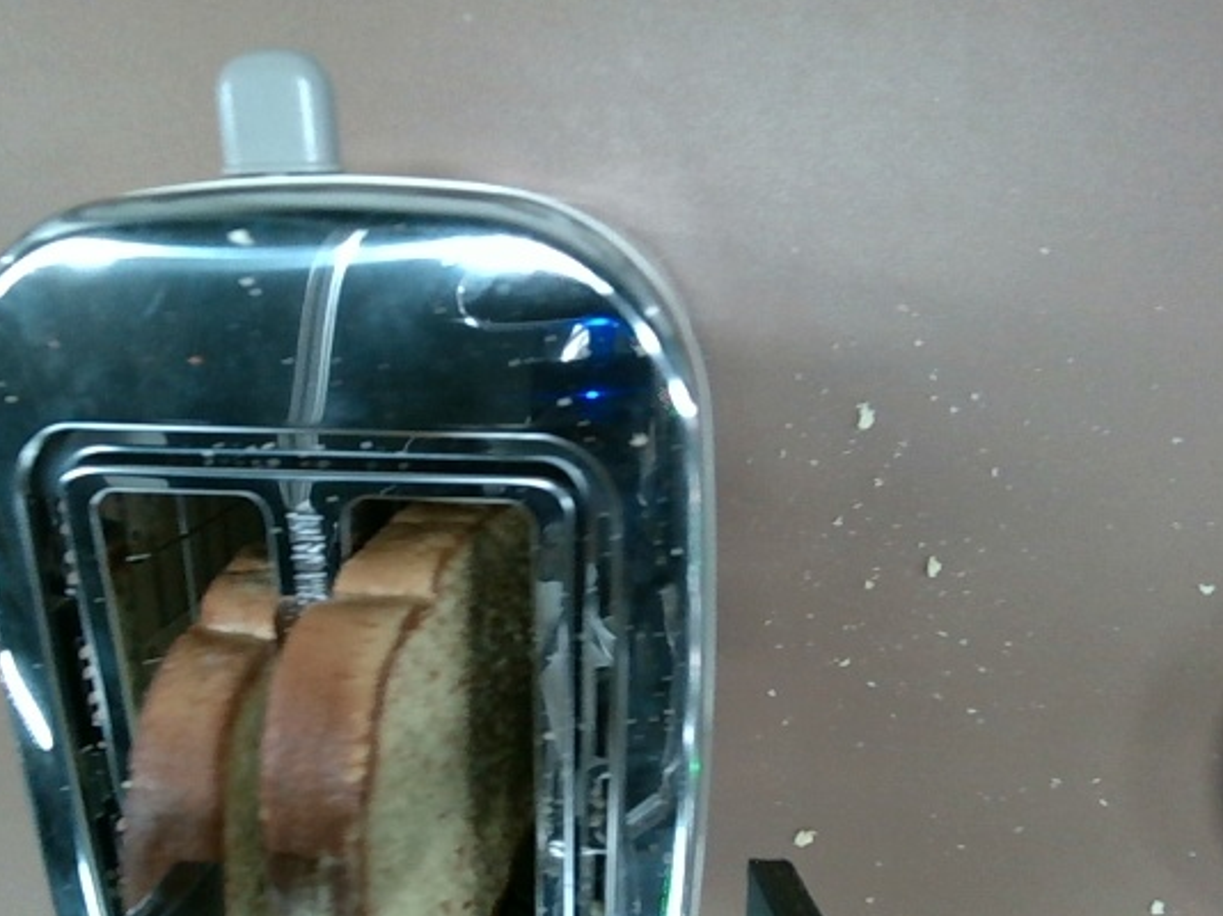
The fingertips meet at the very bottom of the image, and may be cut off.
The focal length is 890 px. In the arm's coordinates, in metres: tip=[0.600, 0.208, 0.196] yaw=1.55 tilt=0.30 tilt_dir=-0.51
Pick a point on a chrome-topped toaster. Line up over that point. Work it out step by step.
Chrome-topped toaster: pixel (353, 282)
Spot straight below the gripper: (514, 784)
Error right in the picture ≈ -0.023 m
Error up in the picture ≈ 0.106 m
Picture right, in the arm's axes = (cos(yaw), sin(yaw)) = (cos(1.55), sin(1.55)) = (0.021, 1.000)
Picture up, in the arm's axes = (-sin(yaw), cos(yaw)) = (-1.000, 0.021)
Move = error right * picture right + error up * picture up = -0.023 * (0.021, 1.000) + 0.106 * (-1.000, 0.021) = (-0.106, -0.021) m
Goal = tip + move = (0.600, 0.208) + (-0.106, -0.021) = (0.494, 0.187) m
Length of the move = sqrt((-0.106)^2 + (-0.021)^2) = 0.108 m
Lined up before the move (within 0.02 m)? 0.108 >= 0.02, so no
